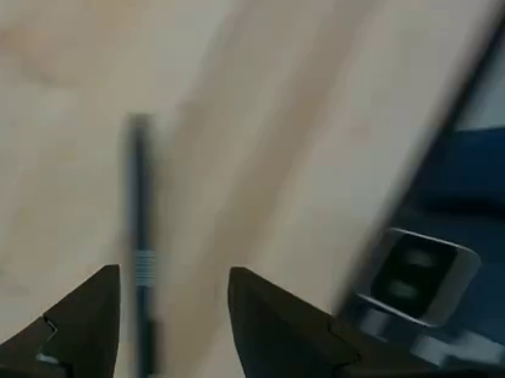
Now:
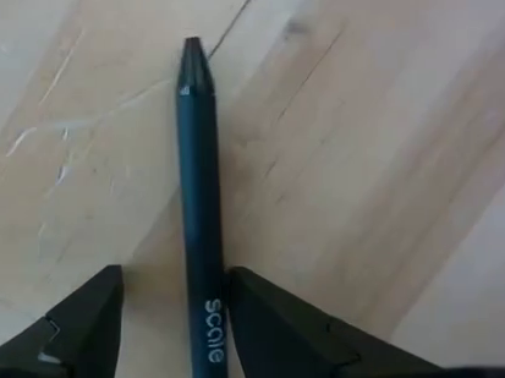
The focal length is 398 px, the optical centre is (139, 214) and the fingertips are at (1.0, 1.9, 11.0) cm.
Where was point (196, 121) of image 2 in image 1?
[137, 160]
